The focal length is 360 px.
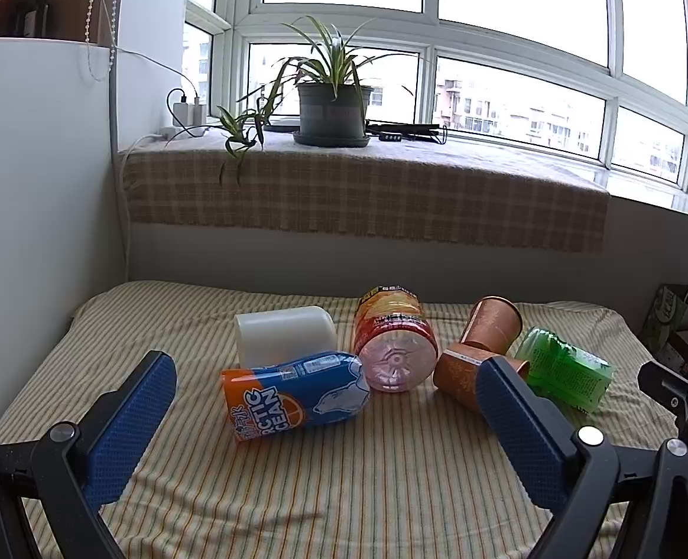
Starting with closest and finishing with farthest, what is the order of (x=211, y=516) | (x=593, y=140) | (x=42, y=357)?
1. (x=211, y=516)
2. (x=42, y=357)
3. (x=593, y=140)

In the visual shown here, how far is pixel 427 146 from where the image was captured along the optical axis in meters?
0.767

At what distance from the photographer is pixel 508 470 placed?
27.5 cm

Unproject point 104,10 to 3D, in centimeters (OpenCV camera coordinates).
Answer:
(-37.8, -42.4, 36.5)

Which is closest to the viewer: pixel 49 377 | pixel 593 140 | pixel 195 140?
pixel 49 377

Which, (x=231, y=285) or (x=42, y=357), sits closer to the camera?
(x=42, y=357)

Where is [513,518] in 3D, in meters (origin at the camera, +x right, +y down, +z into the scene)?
(0.142, 0.198, 0.228)

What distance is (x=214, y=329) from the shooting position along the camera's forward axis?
0.433 meters

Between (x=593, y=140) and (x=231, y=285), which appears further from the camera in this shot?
(x=593, y=140)

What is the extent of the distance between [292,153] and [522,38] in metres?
1.197

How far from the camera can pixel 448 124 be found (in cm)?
124.0

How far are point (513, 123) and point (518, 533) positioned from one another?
4.597 ft

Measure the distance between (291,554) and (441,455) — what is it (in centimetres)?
15.7

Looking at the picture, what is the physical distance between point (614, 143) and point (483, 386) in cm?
172.1

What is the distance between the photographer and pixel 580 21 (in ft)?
3.288

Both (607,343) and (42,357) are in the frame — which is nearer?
(42,357)

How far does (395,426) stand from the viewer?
0.324 metres

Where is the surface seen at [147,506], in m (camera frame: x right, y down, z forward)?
(-0.147, 0.180, 0.212)

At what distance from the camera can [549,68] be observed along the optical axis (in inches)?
42.67

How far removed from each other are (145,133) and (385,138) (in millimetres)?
528

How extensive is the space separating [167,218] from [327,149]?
301mm

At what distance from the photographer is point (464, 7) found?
1.020 m

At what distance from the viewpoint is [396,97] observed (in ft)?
3.943
